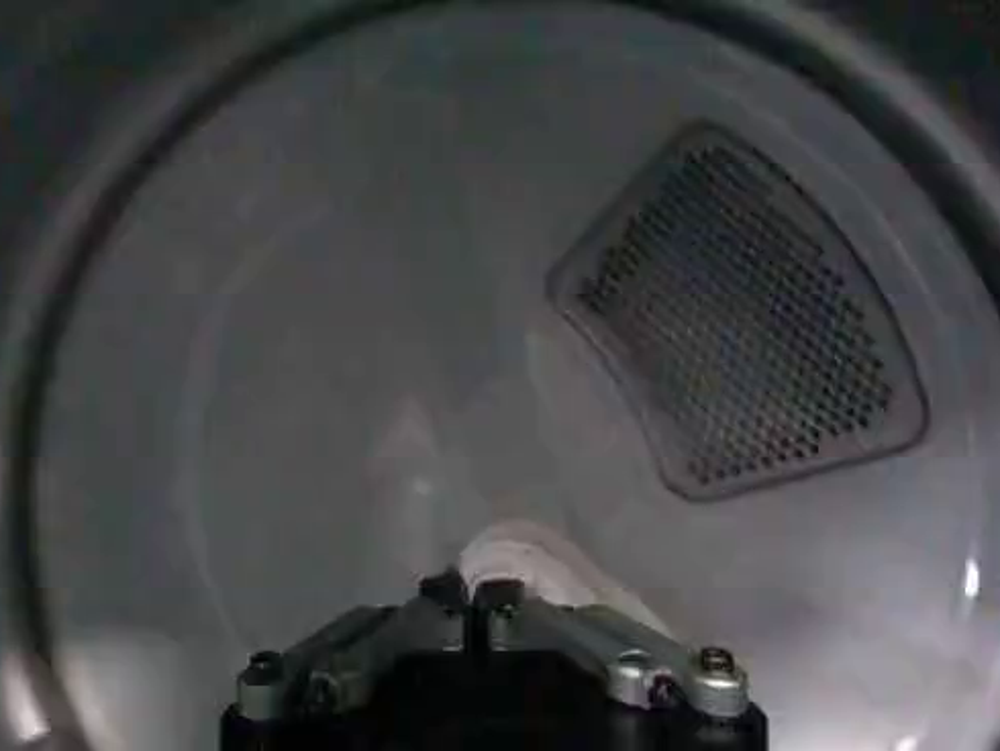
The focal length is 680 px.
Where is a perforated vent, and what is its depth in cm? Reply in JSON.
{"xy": [733, 309], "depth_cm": 43.1}
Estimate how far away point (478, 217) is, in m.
0.452
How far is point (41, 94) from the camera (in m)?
0.375
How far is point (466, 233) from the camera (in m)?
0.452
